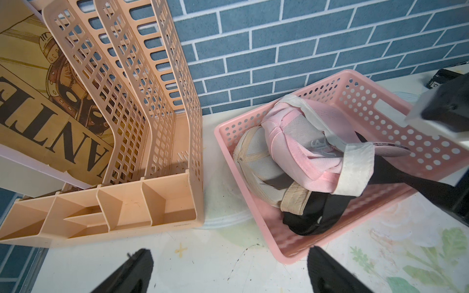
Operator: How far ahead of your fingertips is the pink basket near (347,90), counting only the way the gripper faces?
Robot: Approx. 34 centimeters
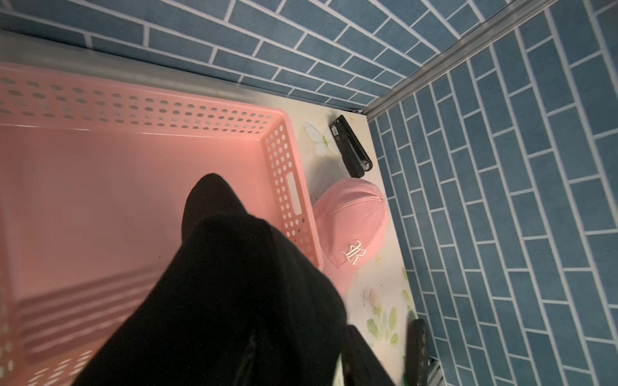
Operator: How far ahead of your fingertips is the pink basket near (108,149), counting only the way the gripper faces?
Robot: Approx. 21 centimeters
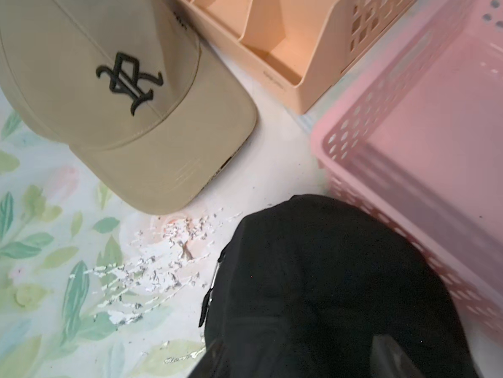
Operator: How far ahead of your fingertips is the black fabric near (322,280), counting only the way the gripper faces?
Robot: Approx. 5 centimeters
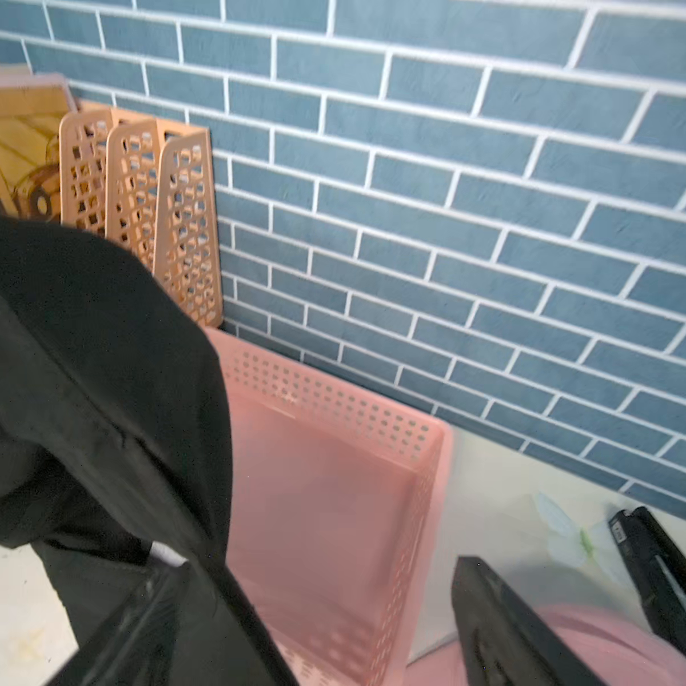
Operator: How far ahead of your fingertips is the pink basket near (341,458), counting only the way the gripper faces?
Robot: Approx. 32 centimeters
